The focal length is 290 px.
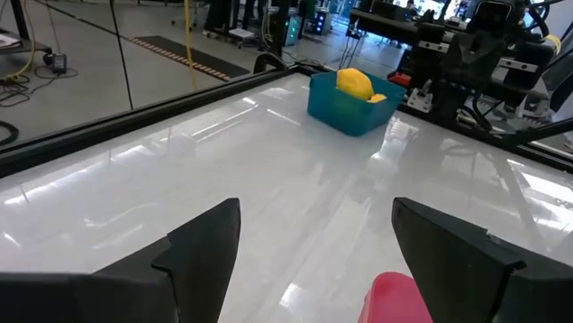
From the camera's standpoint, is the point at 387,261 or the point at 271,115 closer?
the point at 387,261

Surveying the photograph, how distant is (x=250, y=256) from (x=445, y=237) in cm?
19.2

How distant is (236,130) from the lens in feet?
1.389

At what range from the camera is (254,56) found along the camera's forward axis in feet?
13.112

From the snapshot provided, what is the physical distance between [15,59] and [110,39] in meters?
1.106

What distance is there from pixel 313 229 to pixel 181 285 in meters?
0.229

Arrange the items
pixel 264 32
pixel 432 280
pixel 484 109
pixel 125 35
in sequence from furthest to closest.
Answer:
1. pixel 264 32
2. pixel 125 35
3. pixel 484 109
4. pixel 432 280

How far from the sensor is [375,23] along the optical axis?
1.177 meters

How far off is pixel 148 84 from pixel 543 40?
8.563 ft

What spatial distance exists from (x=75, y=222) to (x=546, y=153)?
0.811 m

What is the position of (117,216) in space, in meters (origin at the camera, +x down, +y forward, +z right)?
(0.047, 0.247, -0.144)

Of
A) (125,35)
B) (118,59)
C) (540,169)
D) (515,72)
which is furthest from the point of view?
(125,35)

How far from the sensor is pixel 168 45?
3.488 m

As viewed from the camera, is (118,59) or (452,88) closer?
(452,88)

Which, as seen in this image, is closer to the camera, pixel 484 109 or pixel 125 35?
pixel 484 109

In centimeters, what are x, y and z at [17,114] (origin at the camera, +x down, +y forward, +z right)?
(-28.3, 175.1, -161.5)

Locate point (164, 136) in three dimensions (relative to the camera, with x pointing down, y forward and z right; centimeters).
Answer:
(-3.1, 36.7, -15.3)

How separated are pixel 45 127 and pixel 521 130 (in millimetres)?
2195

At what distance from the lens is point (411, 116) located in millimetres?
651

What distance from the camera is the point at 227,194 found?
0.993 ft

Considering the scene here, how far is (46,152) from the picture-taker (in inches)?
11.28

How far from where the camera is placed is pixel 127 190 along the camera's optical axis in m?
0.275

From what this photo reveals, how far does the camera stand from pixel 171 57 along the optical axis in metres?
3.164
